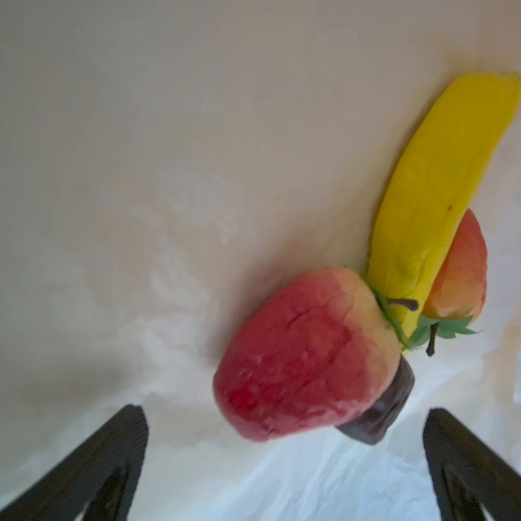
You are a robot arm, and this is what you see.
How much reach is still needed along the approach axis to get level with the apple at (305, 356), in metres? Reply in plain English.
Depth-wise, along the approach, the apple at (305, 356) lies in front of the fingers by 0.009 metres.
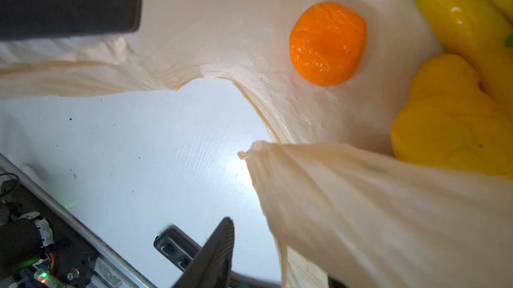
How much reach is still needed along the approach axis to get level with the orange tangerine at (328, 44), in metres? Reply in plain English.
Depth-wise, along the approach, the orange tangerine at (328, 44) lies in front of the fingers by 0.090 metres.
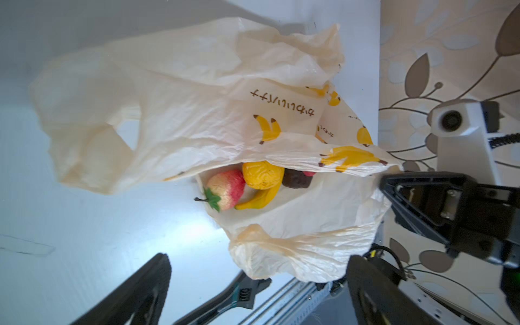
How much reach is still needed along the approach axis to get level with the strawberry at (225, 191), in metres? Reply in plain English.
Depth-wise, along the approach, the strawberry at (225, 191) lies in front of the fingers by 0.147 metres.
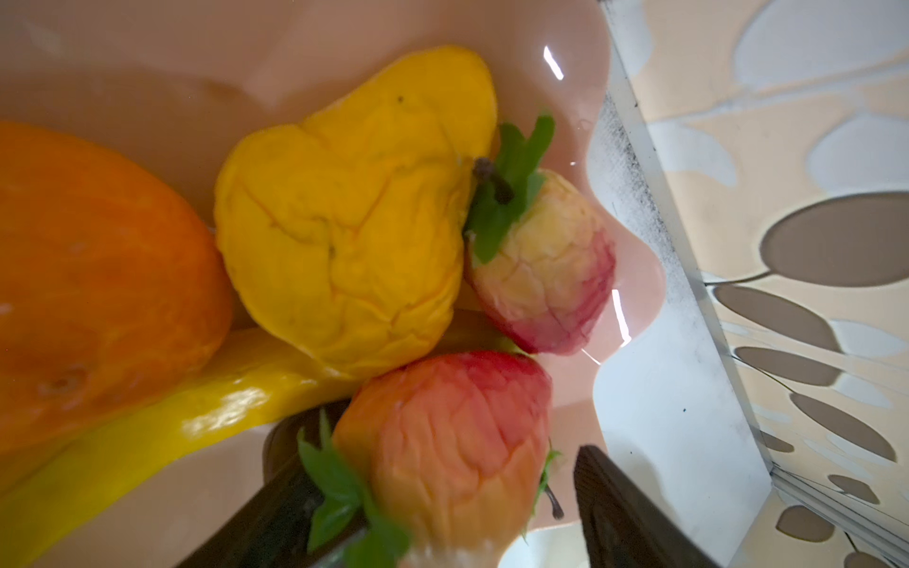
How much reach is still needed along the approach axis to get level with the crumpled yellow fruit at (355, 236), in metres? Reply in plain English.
Depth-wise, along the approach, the crumpled yellow fruit at (355, 236) lies in front of the fingers by 0.006 metres.
